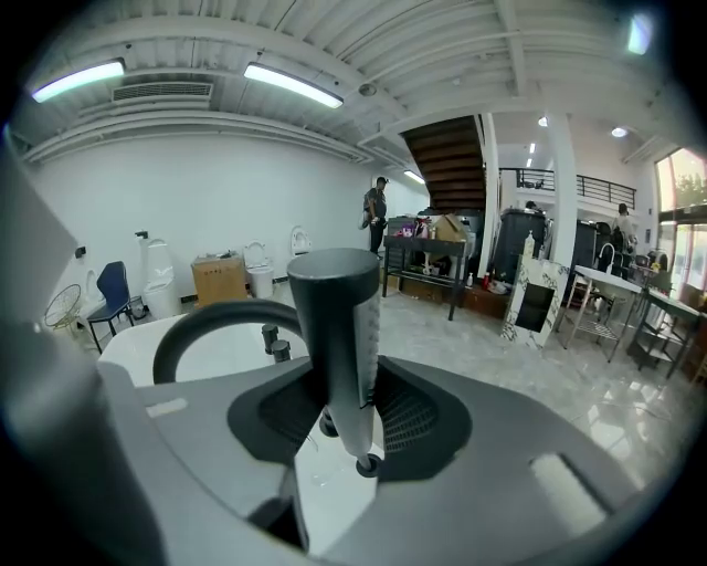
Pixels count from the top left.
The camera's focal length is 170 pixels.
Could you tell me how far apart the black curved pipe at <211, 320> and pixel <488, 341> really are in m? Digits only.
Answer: 1.96
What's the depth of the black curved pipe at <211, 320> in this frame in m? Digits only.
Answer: 0.12
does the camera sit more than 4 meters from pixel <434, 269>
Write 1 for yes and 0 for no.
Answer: 0
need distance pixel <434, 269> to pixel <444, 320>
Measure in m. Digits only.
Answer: 0.85
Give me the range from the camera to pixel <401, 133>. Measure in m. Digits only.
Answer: 2.39
